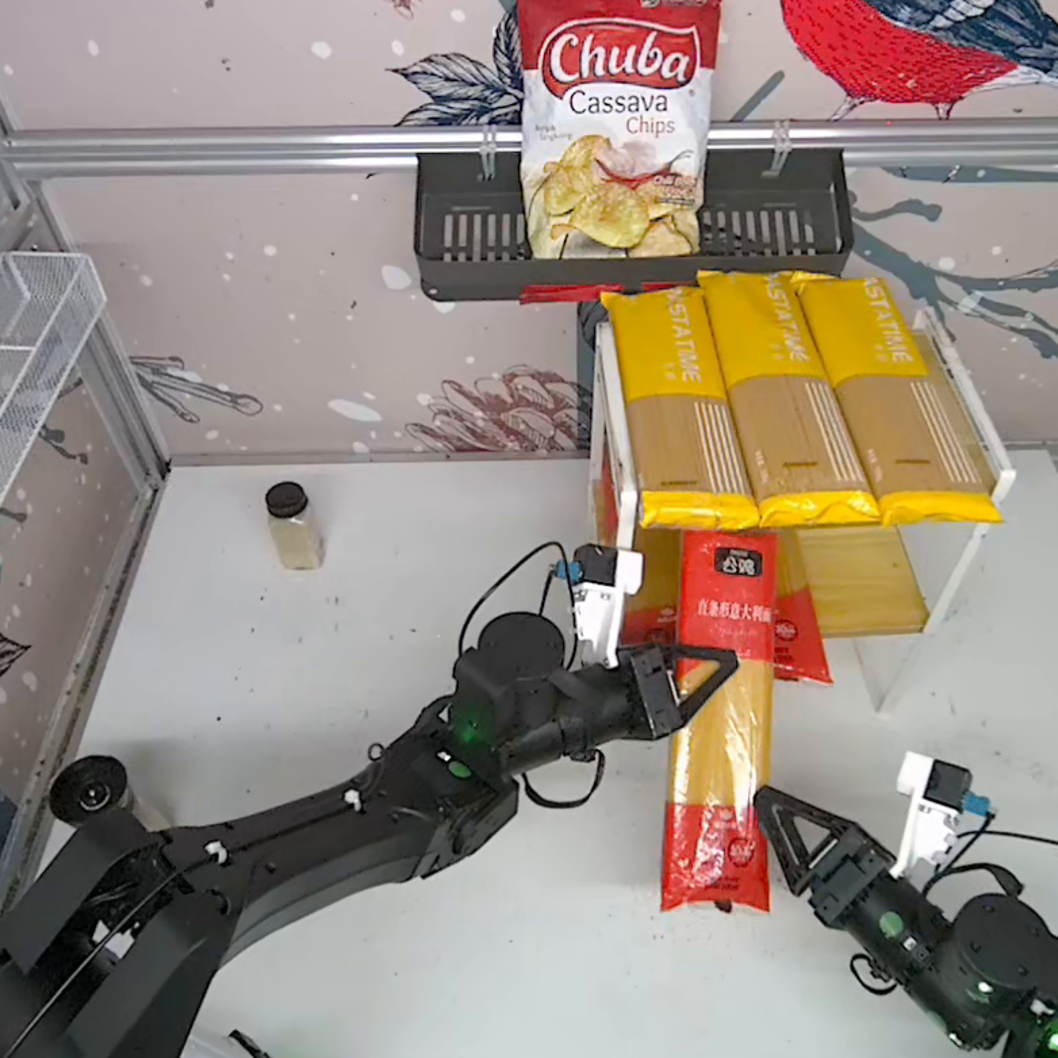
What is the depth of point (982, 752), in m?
0.98
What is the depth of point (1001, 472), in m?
0.73
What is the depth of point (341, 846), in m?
0.54
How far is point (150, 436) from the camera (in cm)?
123.6
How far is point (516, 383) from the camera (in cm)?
120.9
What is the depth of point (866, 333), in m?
0.85
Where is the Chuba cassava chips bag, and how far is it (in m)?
(600, 187), 0.890 m
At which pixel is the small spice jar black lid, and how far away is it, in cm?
(299, 540), 108.9 cm
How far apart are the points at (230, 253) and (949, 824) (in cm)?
89.5
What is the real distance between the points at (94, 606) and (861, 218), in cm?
97.1
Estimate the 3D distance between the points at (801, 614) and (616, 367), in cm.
27.5
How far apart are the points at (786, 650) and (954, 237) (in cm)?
52.7
